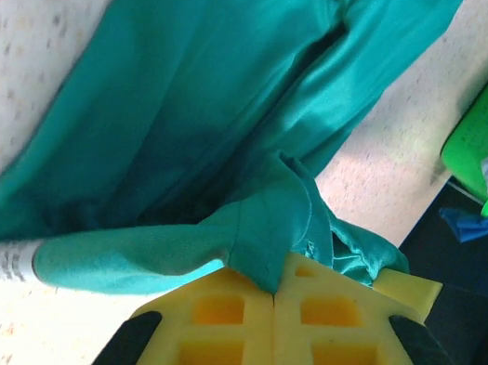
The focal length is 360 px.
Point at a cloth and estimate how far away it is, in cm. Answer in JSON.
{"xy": [256, 35], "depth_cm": 17.4}
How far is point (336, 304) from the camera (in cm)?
7.0
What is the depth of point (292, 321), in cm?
6.0
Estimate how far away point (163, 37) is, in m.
0.143
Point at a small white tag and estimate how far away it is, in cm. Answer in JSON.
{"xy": [6, 262], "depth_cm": 13.3}
